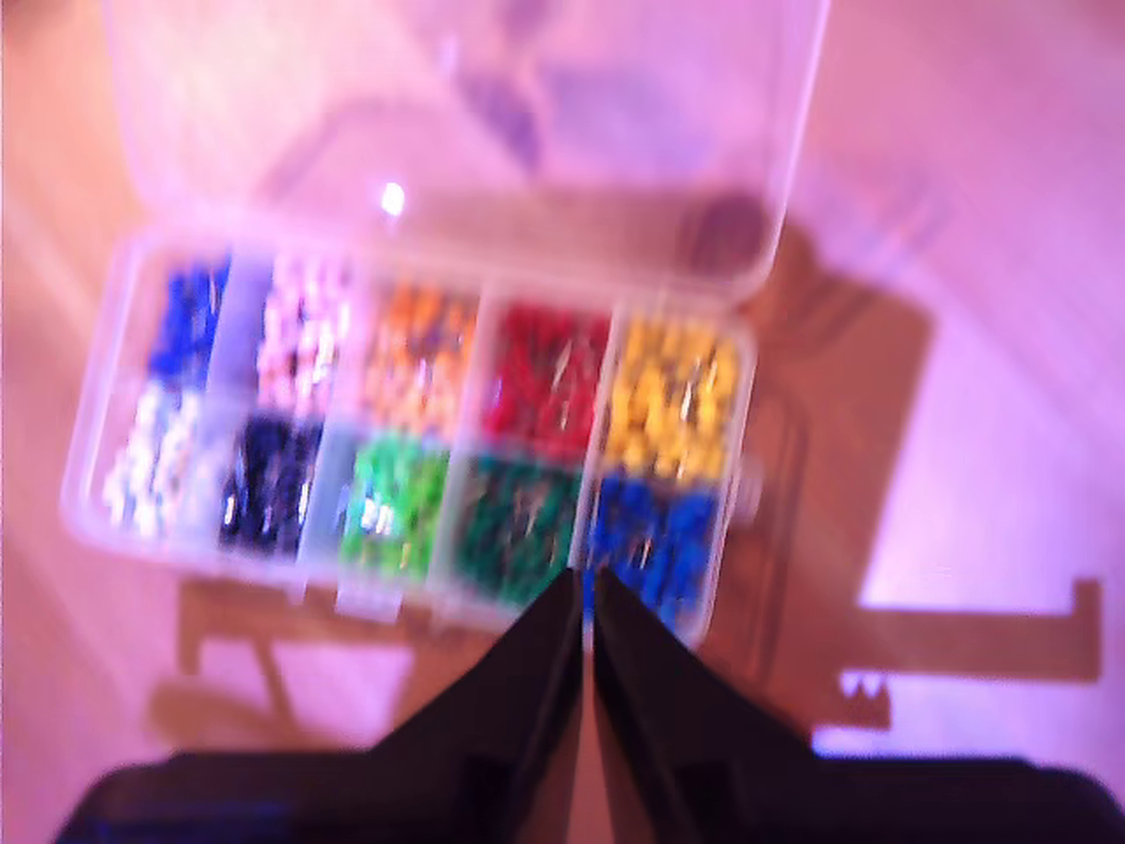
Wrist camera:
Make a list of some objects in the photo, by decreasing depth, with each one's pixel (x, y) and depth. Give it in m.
1. blue bead: [160, 364], 0.168 m
2. blue bead: [199, 275], 0.168 m
3. clear plastic compartment box: [602, 187], 0.166 m
4. yellow bead: [637, 338], 0.156 m
5. yellow bead: [672, 340], 0.154 m
6. yellow bead: [621, 394], 0.154 m
7. yellow bead: [651, 378], 0.153 m
8. yellow bead: [700, 341], 0.153 m
9. yellow bead: [638, 405], 0.153 m
10. yellow bead: [619, 415], 0.153 m
11. yellow bead: [614, 451], 0.152 m
12. yellow bead: [656, 415], 0.151 m
13. blue bead: [612, 486], 0.151 m
14. yellow bead: [707, 412], 0.151 m
15. yellow bead: [635, 458], 0.150 m
16. yellow bead: [667, 465], 0.150 m
17. yellow bead: [714, 459], 0.149 m
18. yellow bead: [693, 463], 0.149 m

